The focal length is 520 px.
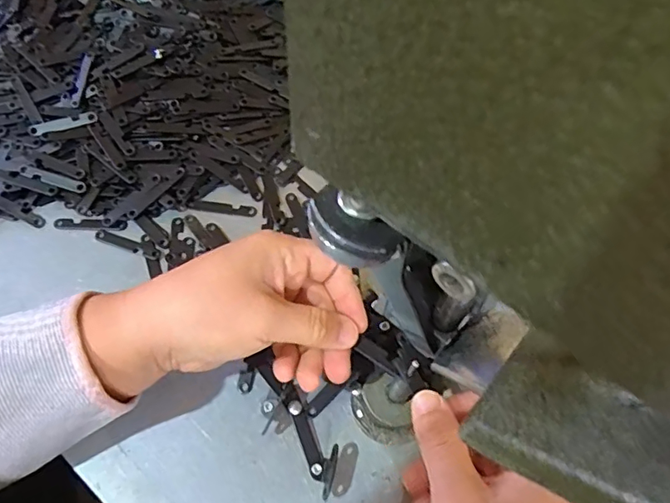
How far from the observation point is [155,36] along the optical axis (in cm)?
42.6

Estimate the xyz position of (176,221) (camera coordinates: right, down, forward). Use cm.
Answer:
(-11.5, -2.2, 37.2)

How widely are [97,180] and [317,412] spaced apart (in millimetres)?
231

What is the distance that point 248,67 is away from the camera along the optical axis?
44.1 centimetres

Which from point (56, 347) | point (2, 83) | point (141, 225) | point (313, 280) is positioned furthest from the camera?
point (2, 83)

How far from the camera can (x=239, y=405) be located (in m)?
0.313

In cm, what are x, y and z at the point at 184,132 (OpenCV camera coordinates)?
(-11.6, -9.1, 39.9)

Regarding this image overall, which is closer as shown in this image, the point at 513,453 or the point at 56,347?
the point at 513,453

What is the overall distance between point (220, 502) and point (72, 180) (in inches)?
9.80

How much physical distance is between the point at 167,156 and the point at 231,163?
4.8cm

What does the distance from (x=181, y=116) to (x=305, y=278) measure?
0.196 meters

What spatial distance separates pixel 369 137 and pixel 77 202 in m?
0.347

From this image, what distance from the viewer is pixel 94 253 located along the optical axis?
0.360 metres

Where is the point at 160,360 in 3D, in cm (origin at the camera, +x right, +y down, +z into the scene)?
(-9.0, 5.6, 26.3)

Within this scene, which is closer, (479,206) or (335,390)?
(479,206)

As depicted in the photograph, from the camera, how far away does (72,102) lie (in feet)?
1.320

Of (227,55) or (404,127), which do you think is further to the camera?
(227,55)

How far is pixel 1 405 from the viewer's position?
0.243 metres

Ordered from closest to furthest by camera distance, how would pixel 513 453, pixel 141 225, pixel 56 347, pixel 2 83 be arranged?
pixel 513 453 < pixel 56 347 < pixel 141 225 < pixel 2 83

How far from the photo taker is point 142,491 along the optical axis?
0.944 feet

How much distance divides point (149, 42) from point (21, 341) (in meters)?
0.276

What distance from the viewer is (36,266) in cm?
35.4

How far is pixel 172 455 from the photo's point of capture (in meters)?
0.298
